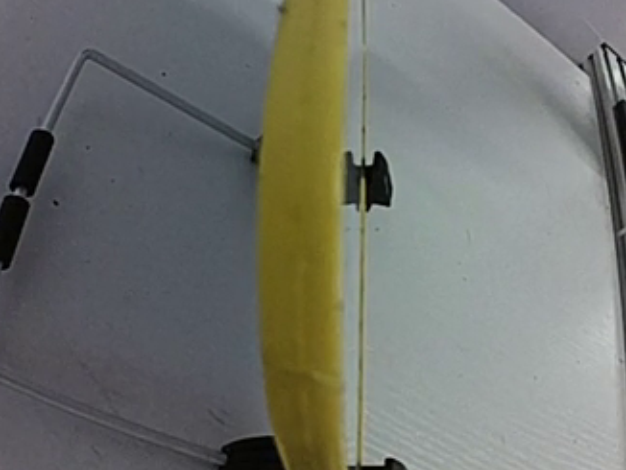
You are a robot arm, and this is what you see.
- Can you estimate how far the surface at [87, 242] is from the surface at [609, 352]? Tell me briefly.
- Straight-line distance, the surface at [609, 352] to the surface at [87, 242]: 328 mm.
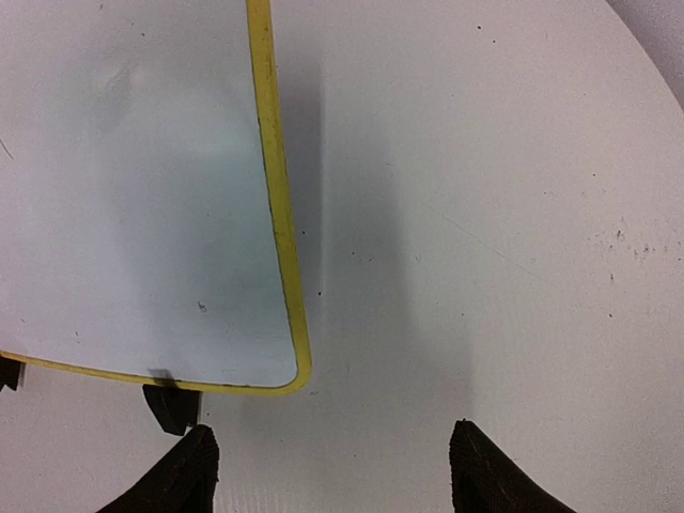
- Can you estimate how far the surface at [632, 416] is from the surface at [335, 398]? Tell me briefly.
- Straight-line distance, the surface at [335, 398] to the surface at [632, 416]: 182 mm.
